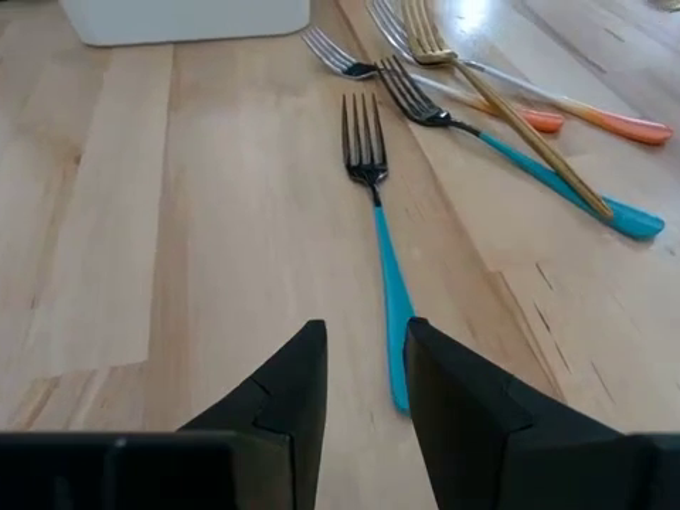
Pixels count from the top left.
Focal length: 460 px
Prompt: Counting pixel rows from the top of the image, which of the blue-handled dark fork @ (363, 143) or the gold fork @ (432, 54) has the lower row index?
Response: the gold fork

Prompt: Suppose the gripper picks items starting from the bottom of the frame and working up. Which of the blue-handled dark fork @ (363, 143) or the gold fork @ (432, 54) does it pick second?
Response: the gold fork

